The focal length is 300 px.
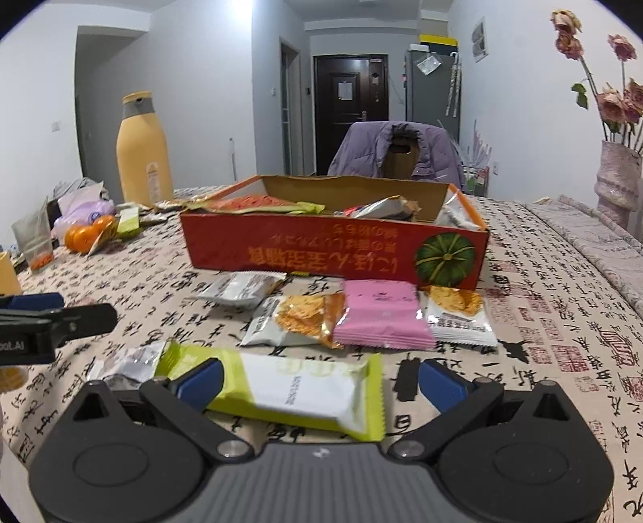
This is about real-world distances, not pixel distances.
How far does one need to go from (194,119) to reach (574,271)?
3.228m

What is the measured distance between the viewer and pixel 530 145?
1.064 meters

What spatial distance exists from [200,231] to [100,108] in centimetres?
410.4

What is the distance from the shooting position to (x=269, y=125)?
2.825 m

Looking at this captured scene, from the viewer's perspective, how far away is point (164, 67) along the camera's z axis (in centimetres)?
218.0

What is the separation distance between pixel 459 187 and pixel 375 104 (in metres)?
3.767

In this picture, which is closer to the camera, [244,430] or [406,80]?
[244,430]

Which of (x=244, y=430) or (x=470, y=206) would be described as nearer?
(x=244, y=430)

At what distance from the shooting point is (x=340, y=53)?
11.655 feet

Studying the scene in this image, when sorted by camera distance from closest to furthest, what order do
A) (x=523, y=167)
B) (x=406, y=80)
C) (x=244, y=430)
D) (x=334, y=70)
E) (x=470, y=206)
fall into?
(x=244, y=430) < (x=470, y=206) < (x=523, y=167) < (x=406, y=80) < (x=334, y=70)

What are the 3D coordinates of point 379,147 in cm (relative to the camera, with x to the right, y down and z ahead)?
(23.7, -59.7, 112.9)

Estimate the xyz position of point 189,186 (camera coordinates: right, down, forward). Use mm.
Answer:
(-1435, -1131, 2871)

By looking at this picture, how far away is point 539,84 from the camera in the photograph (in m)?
0.833

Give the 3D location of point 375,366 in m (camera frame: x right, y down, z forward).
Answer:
(0.032, 0.045, 0.174)

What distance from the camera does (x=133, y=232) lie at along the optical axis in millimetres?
454

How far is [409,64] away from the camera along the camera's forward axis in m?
2.257

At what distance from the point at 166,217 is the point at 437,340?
1.875ft

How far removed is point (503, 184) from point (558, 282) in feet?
5.067

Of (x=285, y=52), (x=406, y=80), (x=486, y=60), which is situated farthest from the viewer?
(x=285, y=52)

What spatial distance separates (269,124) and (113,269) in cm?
303.9

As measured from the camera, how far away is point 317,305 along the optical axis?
23.4 centimetres

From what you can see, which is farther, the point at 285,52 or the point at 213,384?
the point at 285,52

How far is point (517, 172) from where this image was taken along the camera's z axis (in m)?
1.271
